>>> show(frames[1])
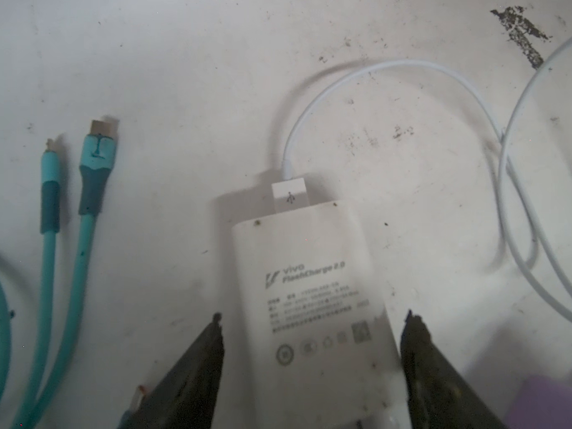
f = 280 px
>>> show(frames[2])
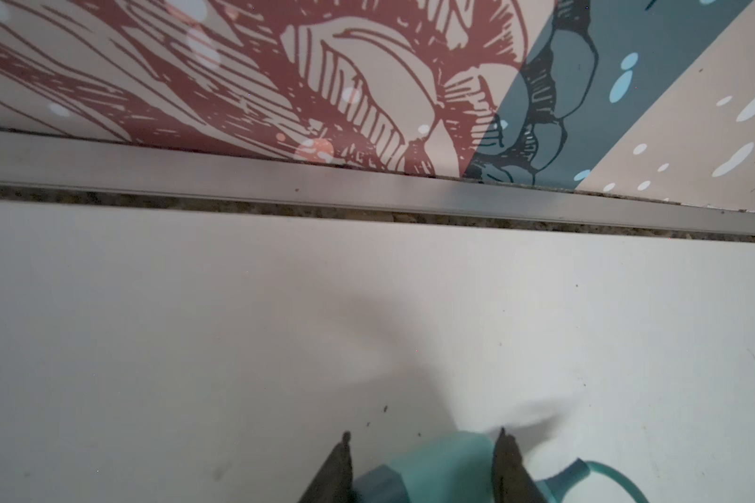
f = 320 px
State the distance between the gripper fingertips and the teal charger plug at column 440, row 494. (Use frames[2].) 10mm
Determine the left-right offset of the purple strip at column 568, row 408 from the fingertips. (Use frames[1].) 83mm to the right
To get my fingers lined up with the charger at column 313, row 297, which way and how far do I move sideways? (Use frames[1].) 2mm to the right
